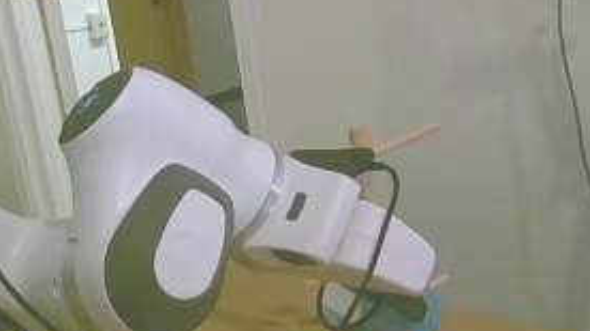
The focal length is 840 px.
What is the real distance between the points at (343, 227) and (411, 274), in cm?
6.3
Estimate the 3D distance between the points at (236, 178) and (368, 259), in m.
0.107
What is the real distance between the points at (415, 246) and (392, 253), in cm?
2.1
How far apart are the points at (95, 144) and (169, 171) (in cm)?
5.0
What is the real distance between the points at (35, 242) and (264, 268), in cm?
16.3
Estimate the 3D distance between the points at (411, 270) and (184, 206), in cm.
17.2
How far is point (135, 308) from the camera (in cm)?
50.0
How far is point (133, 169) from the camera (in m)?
0.528
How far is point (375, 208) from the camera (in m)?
0.584
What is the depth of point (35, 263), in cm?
57.2
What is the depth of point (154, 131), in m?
0.539
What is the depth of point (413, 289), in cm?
59.0
